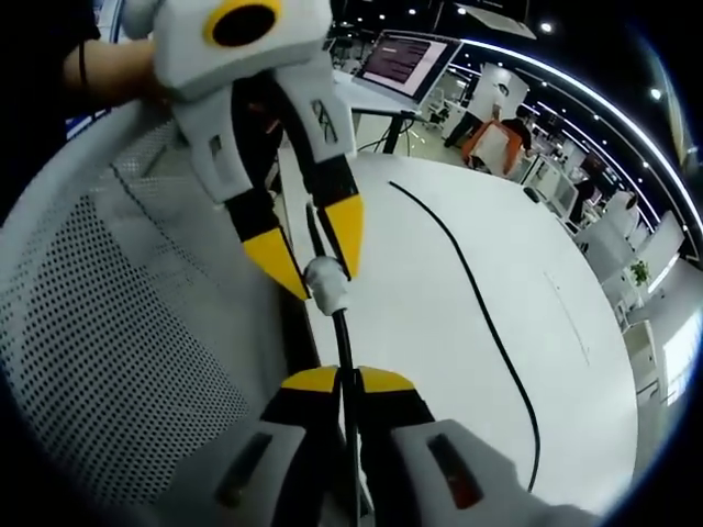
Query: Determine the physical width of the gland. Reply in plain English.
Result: 20 millimetres, roughly.
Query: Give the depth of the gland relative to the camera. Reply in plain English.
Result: The gland sits about 121 millimetres away.
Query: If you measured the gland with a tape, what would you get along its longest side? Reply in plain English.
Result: Around 31 millimetres, longest side.
